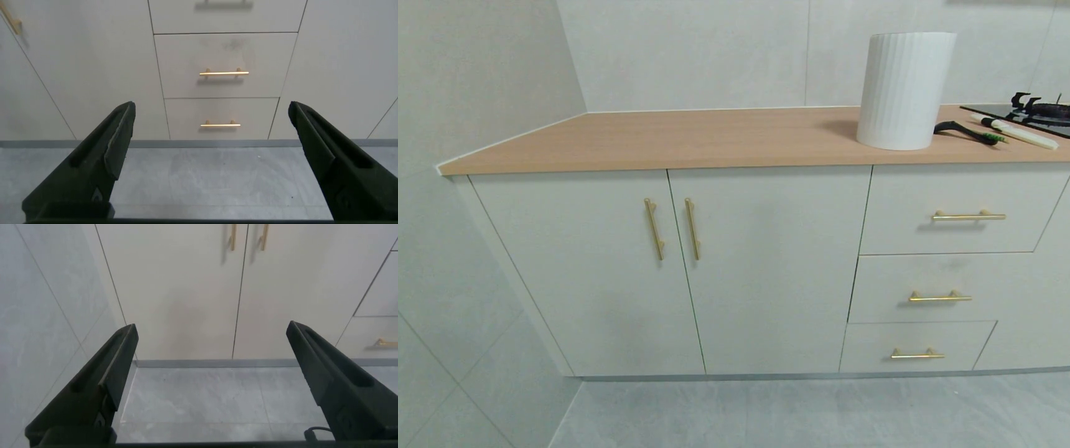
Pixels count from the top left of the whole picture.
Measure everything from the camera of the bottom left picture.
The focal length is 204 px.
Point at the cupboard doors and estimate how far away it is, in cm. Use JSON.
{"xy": [186, 286], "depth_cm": 60.0}
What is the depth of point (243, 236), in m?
0.51
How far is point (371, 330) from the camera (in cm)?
71.3
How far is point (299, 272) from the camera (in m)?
0.57
